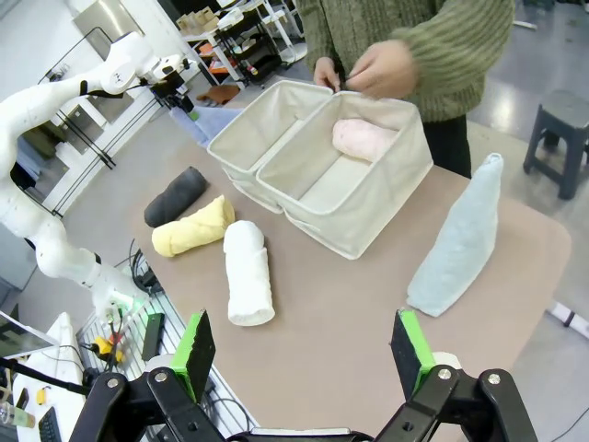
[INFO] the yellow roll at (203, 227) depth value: 0.751 m
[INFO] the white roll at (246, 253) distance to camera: 0.638 m
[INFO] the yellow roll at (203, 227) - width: 0.075 m
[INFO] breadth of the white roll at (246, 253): 0.077 m
